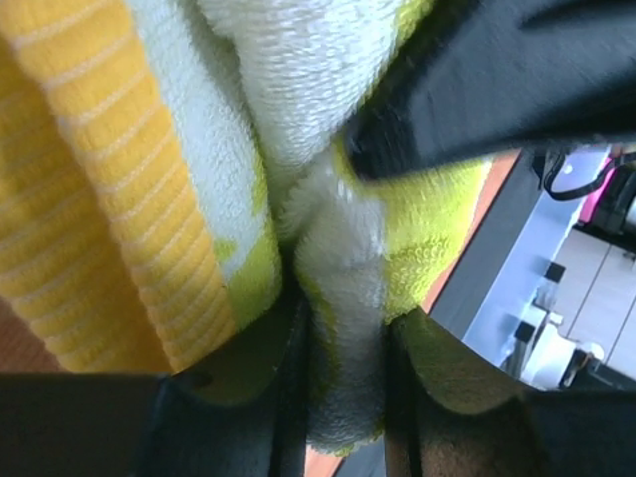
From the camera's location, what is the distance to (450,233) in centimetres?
10.2

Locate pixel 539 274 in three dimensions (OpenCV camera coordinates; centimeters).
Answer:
(32.3, 5.3, 74.5)

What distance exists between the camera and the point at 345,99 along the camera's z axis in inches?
3.09

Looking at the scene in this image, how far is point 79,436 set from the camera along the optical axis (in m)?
0.033

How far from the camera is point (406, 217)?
9.4 centimetres

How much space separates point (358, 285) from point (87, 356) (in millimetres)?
48

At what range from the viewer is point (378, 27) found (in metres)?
0.072

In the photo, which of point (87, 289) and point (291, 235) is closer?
point (87, 289)

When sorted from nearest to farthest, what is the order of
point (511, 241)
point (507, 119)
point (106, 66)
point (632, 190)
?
point (106, 66) < point (507, 119) < point (511, 241) < point (632, 190)

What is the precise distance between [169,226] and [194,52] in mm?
25

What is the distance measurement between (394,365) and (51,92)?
0.077m

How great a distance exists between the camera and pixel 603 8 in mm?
68

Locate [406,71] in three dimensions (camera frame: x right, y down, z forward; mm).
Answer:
(13, -25, 75)

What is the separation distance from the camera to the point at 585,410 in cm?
3.2

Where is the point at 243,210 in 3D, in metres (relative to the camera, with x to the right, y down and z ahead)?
(-0.012, -0.005, 0.089)

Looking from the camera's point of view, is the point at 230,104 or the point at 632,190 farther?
the point at 632,190

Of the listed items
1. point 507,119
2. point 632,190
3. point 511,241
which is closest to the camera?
point 507,119

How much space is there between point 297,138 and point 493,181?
254 mm

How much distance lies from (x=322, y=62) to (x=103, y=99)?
0.096 ft

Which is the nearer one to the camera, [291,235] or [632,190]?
[291,235]

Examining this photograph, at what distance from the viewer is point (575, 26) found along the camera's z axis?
0.229 feet

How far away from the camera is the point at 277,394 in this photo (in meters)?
0.081

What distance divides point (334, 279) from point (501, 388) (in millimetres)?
39
